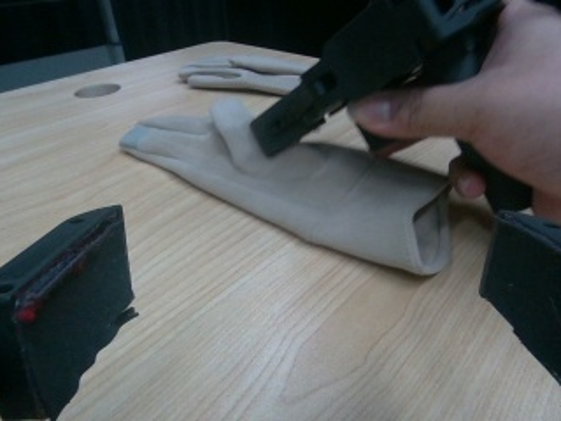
- Camera distance of pixel (228, 234)? [cm] Round it. Answer in a sentence.
- The depth is 21 cm.
- Is pixel (167, 372) more distant from the camera than 11 cm?
- yes
- Give me the depth of pixel (134, 41). [cm] Round it. Tell me briefly.
- Roughly 120 cm from the viewpoint.
- Distance of pixel (347, 35) from the lens? [cm] Round it. Tell me briefly.
- About 16 cm from the camera.
- For pixel (286, 55) and pixel (539, 397), which is farther from the camera? Tell me briefly.
- Pixel (286, 55).
